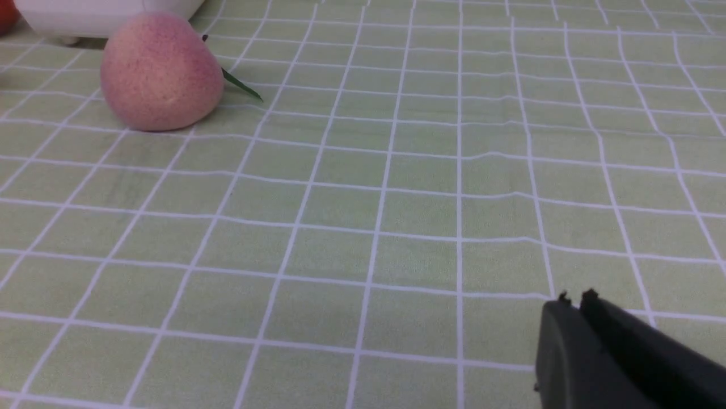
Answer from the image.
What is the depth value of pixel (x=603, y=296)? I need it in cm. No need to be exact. 27
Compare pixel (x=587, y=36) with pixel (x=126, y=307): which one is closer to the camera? pixel (x=126, y=307)
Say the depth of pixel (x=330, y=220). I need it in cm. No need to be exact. 31
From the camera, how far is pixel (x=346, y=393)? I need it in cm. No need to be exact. 23
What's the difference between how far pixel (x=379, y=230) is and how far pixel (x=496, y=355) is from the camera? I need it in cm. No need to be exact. 6
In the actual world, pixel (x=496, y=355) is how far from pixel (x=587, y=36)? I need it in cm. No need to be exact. 36
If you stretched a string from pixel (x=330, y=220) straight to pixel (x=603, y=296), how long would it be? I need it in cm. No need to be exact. 15
